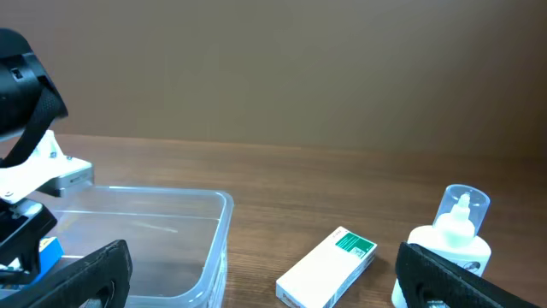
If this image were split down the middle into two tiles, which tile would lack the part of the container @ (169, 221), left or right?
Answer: Right
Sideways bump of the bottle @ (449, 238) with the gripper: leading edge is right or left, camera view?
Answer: Right
